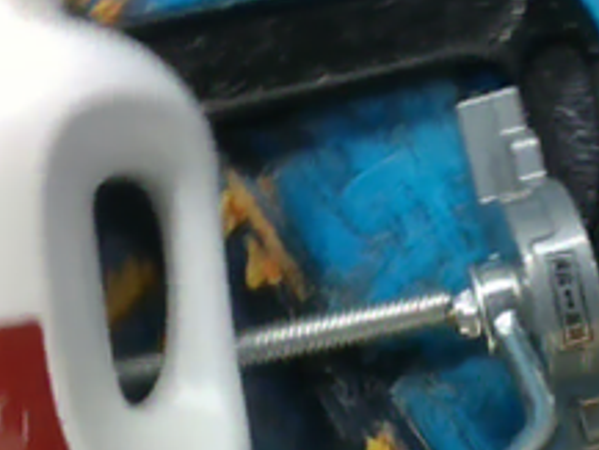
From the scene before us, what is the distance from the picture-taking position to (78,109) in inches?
14.52

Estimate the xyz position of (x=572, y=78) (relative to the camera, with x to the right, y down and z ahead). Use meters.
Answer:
(0.099, -0.054, 0.446)

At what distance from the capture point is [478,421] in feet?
1.488

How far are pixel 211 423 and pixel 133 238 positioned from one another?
91 millimetres

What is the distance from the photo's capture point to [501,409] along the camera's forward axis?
1.488 ft

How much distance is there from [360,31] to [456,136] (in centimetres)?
5.2

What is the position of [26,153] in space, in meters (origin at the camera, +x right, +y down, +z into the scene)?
(-0.074, -0.020, 0.359)

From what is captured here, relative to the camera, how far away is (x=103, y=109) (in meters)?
0.374

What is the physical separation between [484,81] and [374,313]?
0.316 ft

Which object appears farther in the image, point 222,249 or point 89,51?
point 222,249

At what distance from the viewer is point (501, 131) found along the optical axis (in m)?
0.429

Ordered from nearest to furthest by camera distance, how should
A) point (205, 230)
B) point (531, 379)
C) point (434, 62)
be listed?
point (531, 379) → point (205, 230) → point (434, 62)

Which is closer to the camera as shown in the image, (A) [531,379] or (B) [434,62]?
(A) [531,379]

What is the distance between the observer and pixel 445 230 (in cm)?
45.9

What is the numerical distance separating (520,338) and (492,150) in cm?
7.7

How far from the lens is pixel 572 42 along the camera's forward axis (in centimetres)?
44.8

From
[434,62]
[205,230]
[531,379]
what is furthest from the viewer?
[434,62]

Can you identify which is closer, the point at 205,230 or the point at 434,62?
the point at 205,230

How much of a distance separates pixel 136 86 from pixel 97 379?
8.7 centimetres

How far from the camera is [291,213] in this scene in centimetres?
46.1

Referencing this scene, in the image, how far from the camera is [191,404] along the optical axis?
40.3 cm

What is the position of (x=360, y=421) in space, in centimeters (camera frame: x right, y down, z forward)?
(2.2, 7.2, 45.5)

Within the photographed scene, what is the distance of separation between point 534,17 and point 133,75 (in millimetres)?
152
